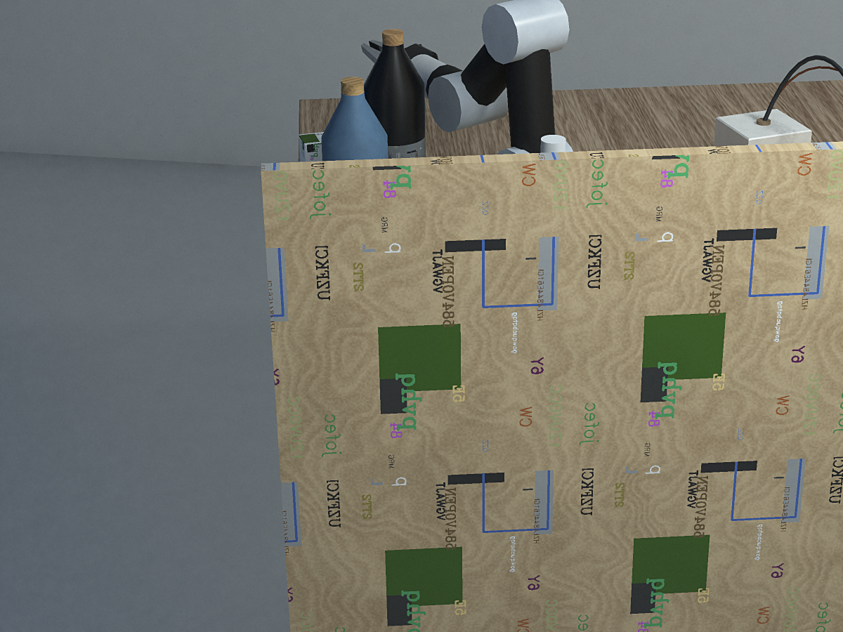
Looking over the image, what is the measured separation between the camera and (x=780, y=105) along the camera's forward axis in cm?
299.6

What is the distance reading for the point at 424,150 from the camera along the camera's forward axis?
245.3 cm

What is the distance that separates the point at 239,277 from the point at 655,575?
7.962 feet

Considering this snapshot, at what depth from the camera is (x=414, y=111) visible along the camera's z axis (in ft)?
7.881

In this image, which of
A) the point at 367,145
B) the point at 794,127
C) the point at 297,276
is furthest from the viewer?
the point at 794,127

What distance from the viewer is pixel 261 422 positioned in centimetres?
352.7

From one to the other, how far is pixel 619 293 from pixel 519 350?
120 millimetres

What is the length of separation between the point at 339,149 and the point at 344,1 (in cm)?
245.4

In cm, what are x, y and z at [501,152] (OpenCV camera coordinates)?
(11.4, -23.5, 240.7)

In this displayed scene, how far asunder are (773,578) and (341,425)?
52.8cm

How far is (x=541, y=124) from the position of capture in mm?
2375

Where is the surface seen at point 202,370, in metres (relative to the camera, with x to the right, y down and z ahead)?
(-0.487, 0.121, 3.737)

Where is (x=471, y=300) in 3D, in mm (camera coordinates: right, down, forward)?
(51, -16, 1714)

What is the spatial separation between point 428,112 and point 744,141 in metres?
0.665

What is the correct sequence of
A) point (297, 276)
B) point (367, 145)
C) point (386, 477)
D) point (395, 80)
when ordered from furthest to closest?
point (395, 80), point (367, 145), point (386, 477), point (297, 276)

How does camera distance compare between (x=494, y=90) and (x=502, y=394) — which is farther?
(x=494, y=90)

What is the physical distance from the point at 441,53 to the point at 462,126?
2165mm

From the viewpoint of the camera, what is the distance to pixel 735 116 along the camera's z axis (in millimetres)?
2615

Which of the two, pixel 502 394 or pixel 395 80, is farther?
pixel 395 80

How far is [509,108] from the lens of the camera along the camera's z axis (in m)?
2.387

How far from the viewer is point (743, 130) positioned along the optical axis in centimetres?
256.2

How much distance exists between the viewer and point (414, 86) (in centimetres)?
239.1
